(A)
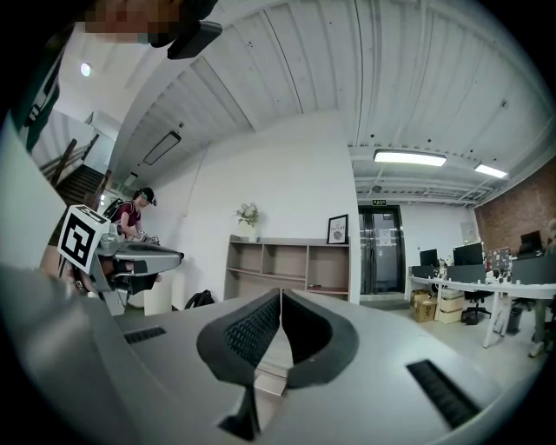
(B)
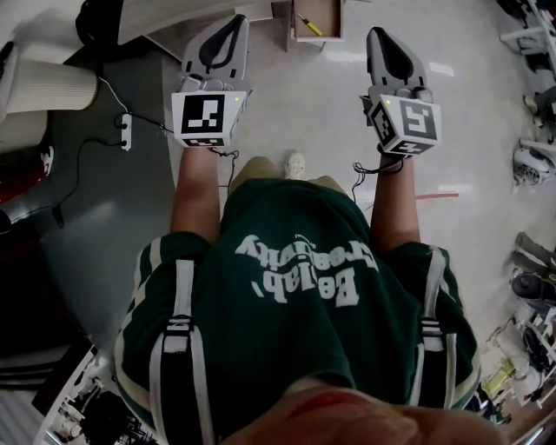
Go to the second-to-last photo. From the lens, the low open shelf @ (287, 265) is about 0.98 m away.
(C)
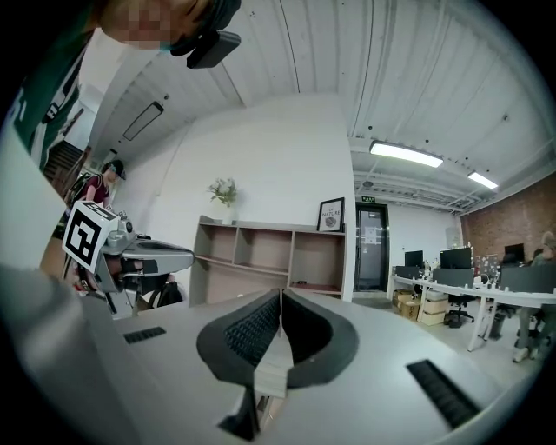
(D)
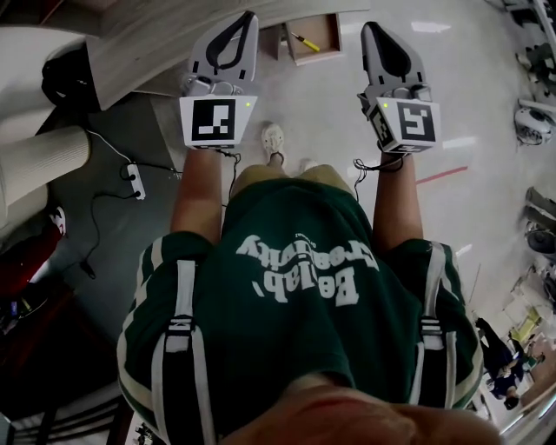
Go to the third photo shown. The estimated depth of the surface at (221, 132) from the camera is 1.22 m.
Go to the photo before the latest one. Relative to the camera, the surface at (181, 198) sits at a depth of 1.10 m.
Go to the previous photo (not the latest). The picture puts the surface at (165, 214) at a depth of 1.11 m.
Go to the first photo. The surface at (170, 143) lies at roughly 1.42 m from the camera.
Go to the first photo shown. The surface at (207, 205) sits 1.46 m from the camera.
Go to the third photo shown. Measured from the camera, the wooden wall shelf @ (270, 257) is 0.80 m away.
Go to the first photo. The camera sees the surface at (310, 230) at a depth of 0.99 m.
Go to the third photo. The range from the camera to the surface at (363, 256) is 3.21 m.
